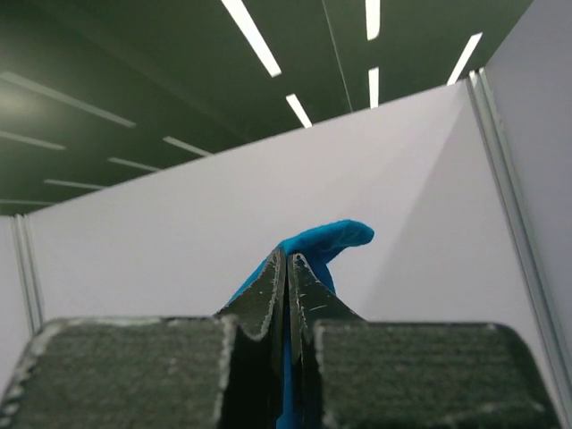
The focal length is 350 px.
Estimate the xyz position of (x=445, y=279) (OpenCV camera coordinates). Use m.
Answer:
(0.320, 0.129, 0.716)

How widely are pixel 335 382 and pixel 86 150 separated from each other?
10.676ft

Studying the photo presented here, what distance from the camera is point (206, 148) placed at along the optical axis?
3.280m

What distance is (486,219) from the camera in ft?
2.293

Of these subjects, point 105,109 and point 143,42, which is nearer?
point 143,42

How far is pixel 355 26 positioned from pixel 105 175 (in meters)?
2.486

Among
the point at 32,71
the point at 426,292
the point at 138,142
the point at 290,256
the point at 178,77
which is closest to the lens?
the point at 290,256

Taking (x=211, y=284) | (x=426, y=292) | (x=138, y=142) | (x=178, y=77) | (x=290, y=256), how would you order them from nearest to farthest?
(x=290, y=256), (x=426, y=292), (x=211, y=284), (x=178, y=77), (x=138, y=142)

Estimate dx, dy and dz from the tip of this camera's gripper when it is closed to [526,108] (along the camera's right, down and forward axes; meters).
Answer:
(0.393, -0.196, 0.423)

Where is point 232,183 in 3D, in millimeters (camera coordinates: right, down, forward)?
(-138, -80, 844)

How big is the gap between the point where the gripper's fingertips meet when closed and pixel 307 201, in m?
0.647

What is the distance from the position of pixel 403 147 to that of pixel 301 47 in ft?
6.273

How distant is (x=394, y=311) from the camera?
739mm

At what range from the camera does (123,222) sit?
0.919 meters

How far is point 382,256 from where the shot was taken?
2.457ft

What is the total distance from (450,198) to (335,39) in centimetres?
200.9

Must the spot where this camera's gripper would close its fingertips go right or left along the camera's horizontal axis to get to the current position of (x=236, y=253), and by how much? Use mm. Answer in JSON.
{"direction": "left", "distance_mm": 127}

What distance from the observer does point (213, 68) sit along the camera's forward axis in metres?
2.342

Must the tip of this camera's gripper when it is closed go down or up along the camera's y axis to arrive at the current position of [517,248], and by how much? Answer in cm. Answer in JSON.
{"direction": "down", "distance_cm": 4.7}

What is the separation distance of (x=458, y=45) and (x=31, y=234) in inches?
117.93

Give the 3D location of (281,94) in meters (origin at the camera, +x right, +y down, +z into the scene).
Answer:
(-0.072, -0.979, 2.791)

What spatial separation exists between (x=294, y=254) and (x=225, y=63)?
8.088ft

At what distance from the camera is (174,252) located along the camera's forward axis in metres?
0.875

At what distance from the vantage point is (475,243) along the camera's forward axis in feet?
2.308

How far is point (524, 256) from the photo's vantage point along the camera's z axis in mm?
668

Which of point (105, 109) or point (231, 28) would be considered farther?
point (105, 109)

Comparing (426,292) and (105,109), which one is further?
(105,109)
